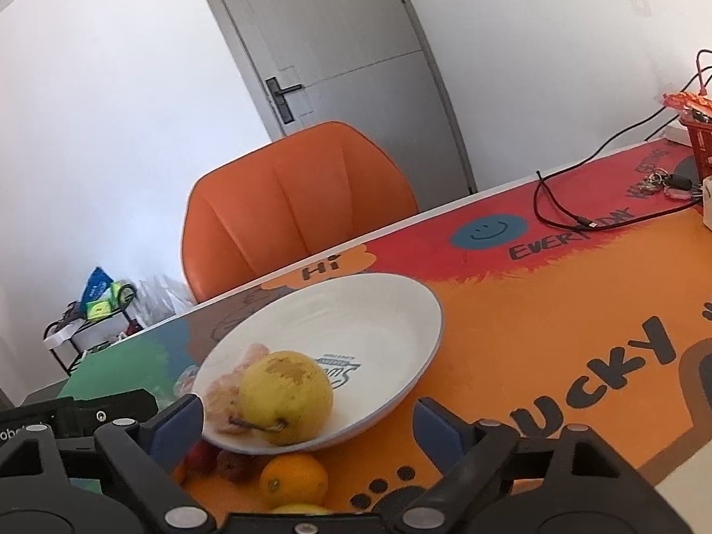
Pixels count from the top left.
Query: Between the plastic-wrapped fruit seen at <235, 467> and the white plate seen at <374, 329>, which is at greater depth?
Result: The white plate
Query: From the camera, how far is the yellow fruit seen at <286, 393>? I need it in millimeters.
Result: Approx. 229 mm
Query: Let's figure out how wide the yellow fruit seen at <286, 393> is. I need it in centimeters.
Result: Approx. 5.8 cm
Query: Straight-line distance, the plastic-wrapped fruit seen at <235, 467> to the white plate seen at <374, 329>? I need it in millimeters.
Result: Approx. 160 mm
